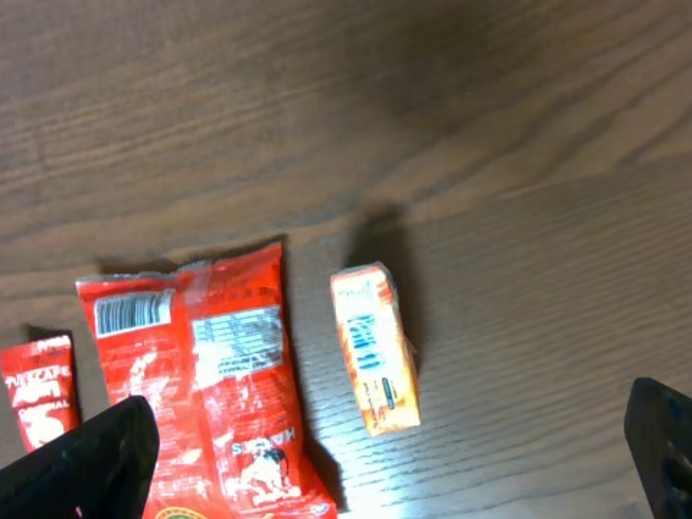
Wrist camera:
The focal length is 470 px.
Input: Pulling a string tight with the red pouch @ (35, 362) as the anchor and the packet @ (372, 338) as the far end, which way does it stretch in the image, right or left?
Output: right
Input: Would the red pouch be cut away before the middle if you cropped the photo bit by bit from its right side?
Output: no
